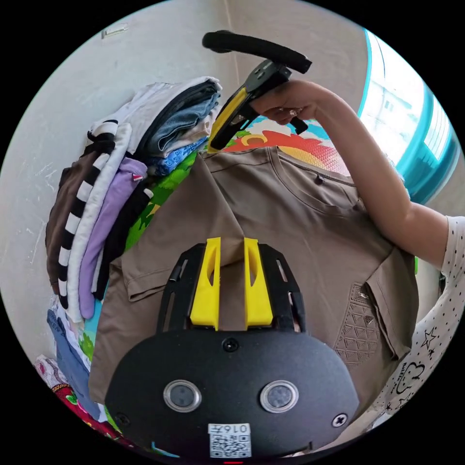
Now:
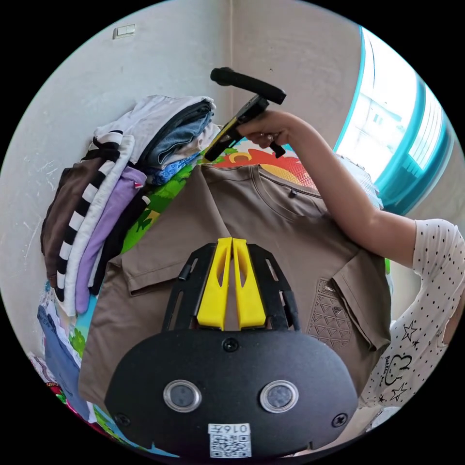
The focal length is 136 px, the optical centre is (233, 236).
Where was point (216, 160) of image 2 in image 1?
[227, 145]
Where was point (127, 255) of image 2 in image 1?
[126, 256]
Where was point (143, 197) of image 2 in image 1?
[145, 190]
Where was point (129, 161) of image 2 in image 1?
[127, 152]
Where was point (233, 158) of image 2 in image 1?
[246, 140]
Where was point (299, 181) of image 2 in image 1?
[324, 166]
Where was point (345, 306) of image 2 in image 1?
[376, 315]
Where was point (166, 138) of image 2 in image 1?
[167, 122]
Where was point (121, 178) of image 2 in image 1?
[119, 171]
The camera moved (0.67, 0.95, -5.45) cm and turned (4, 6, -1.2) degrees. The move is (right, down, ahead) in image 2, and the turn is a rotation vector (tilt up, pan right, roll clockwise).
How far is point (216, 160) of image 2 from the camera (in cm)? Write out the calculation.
Match in image 1: (227, 145)
Lens distortion: too large to triangulate
Depth by eye ~ 42.0 cm
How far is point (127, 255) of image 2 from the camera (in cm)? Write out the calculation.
Match in image 1: (126, 256)
Lens distortion: too large to triangulate
Depth by eye ~ 24.6 cm
